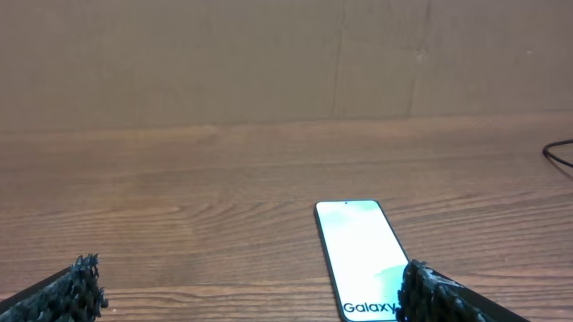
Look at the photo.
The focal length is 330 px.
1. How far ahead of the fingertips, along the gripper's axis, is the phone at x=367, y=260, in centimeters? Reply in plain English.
The along-axis distance from the fingertips to the phone at x=367, y=260 works out to 16.3cm.
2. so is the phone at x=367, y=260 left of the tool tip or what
No
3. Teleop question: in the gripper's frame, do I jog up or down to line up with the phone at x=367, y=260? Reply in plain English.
For pointing at the phone at x=367, y=260, the required vertical shift in the gripper's own frame is down.
